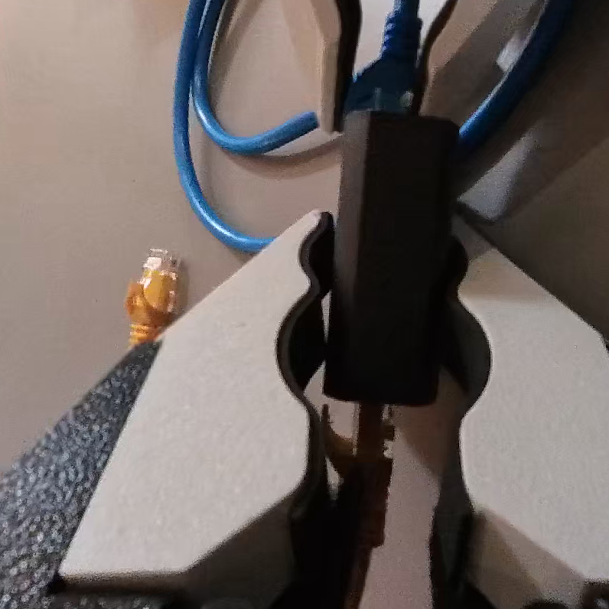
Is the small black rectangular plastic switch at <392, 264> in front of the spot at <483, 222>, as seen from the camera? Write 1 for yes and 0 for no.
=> 1
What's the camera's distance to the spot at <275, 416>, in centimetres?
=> roughly 8.2 centimetres
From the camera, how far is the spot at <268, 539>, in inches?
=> roughly 2.7 inches
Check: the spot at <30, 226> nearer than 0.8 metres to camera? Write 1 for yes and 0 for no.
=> 1
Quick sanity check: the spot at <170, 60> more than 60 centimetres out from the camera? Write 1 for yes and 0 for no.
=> 0
